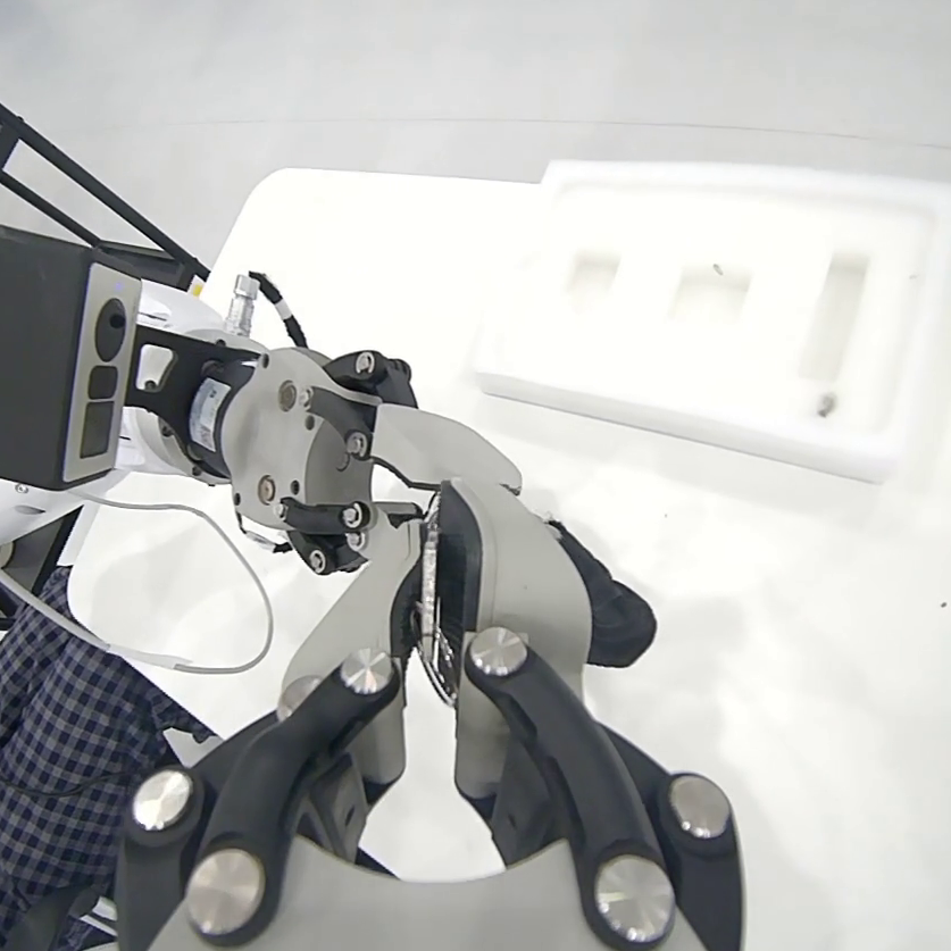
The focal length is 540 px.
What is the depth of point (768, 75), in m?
1.068
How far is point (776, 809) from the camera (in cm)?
33.2
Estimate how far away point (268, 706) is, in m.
0.494
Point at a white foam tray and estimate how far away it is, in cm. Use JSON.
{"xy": [922, 317], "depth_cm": 33.1}
